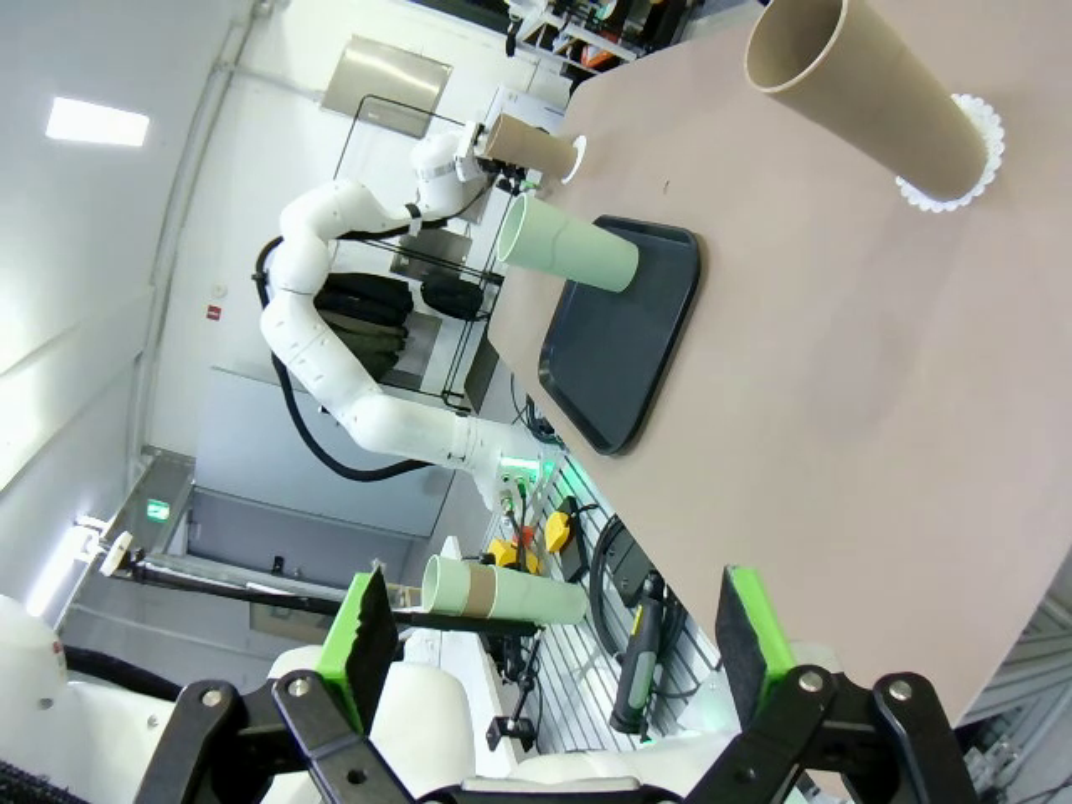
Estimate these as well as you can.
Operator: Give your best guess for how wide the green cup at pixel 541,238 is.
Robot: 7 centimetres
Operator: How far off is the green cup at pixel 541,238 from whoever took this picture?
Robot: 67 centimetres
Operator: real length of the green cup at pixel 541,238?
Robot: 18 centimetres
